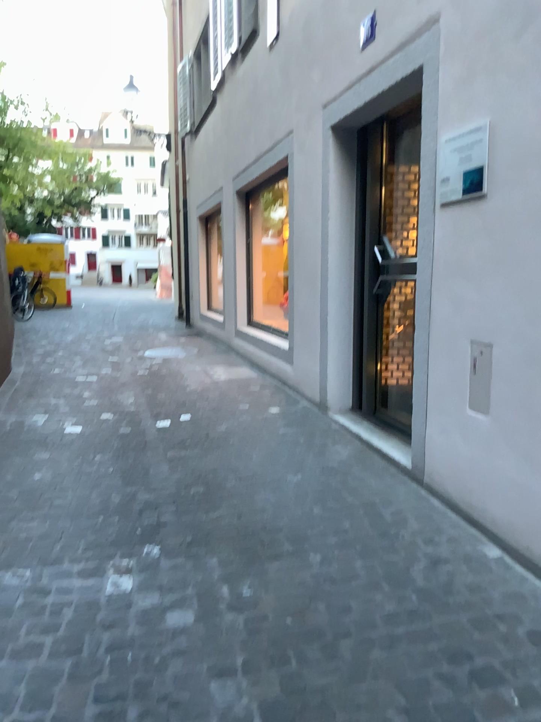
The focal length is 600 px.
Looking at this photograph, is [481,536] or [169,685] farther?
[481,536]

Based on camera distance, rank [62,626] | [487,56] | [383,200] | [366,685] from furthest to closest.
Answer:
1. [383,200]
2. [487,56]
3. [62,626]
4. [366,685]

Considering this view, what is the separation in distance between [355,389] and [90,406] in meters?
2.20

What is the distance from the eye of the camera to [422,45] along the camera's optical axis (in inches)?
116

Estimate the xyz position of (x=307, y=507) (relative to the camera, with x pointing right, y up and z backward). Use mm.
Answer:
(187, -762, -2959)

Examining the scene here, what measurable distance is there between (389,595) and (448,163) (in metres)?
1.86

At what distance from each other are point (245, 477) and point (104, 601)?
1298 mm

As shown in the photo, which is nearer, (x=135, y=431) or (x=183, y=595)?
(x=183, y=595)

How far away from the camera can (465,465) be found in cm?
271

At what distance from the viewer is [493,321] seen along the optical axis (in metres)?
2.47

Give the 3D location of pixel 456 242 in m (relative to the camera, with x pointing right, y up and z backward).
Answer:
(0.84, 0.50, -2.71)

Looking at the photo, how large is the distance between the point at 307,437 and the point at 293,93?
2688mm

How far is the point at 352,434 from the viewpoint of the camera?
4.09 meters

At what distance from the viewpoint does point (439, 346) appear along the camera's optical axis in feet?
9.40

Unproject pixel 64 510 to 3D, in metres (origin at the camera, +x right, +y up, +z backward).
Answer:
(-1.01, -0.78, -2.96)

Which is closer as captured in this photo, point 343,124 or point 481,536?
point 481,536

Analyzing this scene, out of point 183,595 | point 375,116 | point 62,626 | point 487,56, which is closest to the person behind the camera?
point 62,626

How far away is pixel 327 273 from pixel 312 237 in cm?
31

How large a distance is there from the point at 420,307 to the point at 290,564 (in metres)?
1.34

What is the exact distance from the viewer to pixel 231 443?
4027 millimetres

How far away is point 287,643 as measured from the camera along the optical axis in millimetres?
1961

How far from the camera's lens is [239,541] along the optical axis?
8.66 feet

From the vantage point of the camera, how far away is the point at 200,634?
6.62ft
